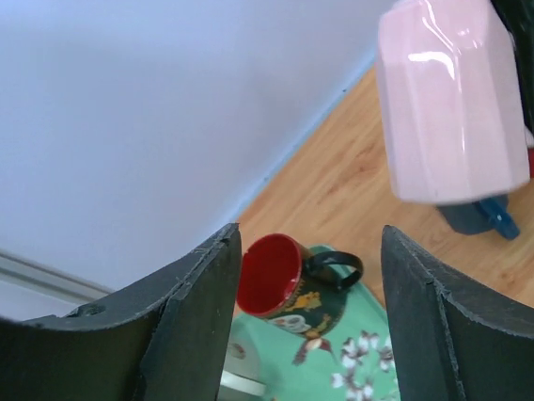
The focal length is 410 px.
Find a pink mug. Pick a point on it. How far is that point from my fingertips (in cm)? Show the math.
Where the fingertips would meet: pixel (310, 234), depth ≈ 14.9 cm
Pink mug: pixel (454, 98), depth ≈ 21.3 cm
Ahead = object depth - fingertip depth = 21.3 - 14.9 = 6.4 cm
Right of the fingertips ≈ 7.5 cm
Down from the fingertips ≈ -6.4 cm
Total distance = √(ahead² + right² + down²) = √(6.4² + 7.5² + (-6.4)²) = 11.8 cm
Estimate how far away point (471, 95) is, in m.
0.212
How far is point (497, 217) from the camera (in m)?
0.426
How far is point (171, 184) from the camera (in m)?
0.690
